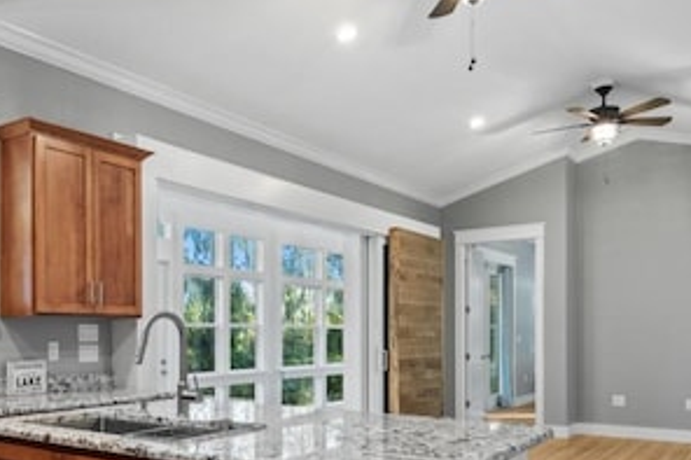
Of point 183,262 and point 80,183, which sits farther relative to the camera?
point 183,262

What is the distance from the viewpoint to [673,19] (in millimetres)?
5100

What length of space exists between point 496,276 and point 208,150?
6232 millimetres

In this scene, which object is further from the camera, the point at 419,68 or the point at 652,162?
the point at 652,162

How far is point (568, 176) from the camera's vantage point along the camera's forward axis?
28.0 feet

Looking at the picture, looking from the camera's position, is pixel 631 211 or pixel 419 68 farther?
pixel 631 211

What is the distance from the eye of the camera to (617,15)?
508 cm

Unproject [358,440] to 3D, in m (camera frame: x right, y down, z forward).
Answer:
(0.03, 0.56, 1.91)

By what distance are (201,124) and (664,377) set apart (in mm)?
5656

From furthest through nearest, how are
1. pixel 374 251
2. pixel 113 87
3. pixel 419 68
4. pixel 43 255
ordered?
pixel 374 251
pixel 419 68
pixel 113 87
pixel 43 255

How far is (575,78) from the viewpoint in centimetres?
632

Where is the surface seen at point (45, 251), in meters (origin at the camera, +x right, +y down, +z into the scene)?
(-1.55, 0.11, 3.60)

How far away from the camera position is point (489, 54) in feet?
18.3

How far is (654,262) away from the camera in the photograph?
8.26 meters

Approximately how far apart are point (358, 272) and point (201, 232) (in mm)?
2341

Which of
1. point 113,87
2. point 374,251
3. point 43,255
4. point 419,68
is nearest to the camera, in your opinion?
point 43,255

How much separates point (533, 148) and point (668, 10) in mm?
3249

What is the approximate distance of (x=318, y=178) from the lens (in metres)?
6.61

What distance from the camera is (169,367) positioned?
4657mm

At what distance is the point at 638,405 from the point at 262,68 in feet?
18.6

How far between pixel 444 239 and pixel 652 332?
8.03 ft

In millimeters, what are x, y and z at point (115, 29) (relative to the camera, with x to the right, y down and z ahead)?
(-1282, -1090, 4052)

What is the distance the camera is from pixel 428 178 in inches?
323
